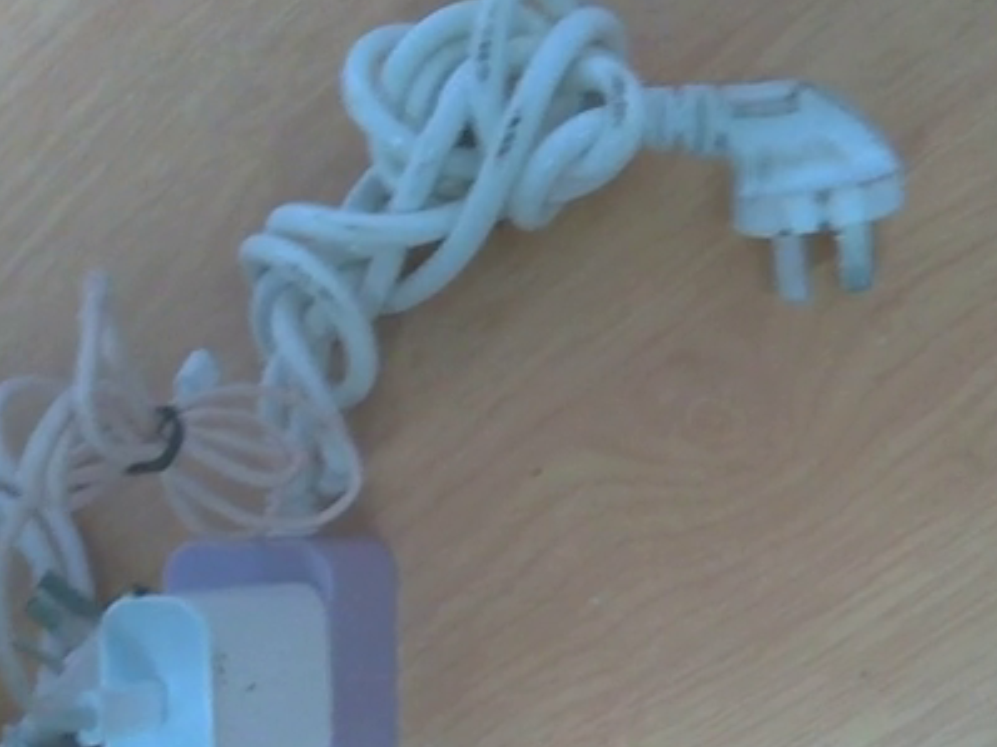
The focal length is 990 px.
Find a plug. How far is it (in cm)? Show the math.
Location: (812, 166)
Edges: (735, 199), (900, 169)
Span in the image = √((900 − 735)² + (199 − 169)²) = 168 px
True span ≈ 3.3 cm
Distance = focal length × true span / span in the image = 990 × 3.3 / 168 = 19.4 cm
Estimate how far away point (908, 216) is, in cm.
21.6
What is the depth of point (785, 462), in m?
0.224
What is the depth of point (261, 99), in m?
0.274
